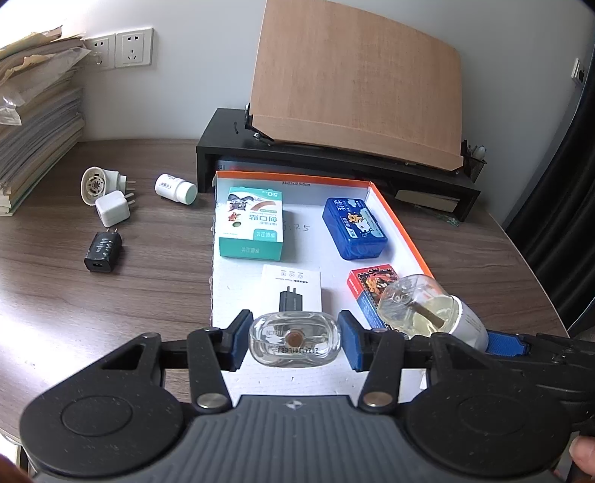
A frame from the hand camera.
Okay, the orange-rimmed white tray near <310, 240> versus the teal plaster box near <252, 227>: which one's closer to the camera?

The teal plaster box.

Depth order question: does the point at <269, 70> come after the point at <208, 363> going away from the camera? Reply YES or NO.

YES.

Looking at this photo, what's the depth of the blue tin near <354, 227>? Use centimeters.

34.1 cm.

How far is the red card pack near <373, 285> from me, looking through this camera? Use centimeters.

29.3 cm.

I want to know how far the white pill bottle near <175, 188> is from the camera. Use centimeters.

35.3 cm.

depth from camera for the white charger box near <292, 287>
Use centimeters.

26.2 cm.

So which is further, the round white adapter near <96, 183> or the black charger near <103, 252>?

The round white adapter.

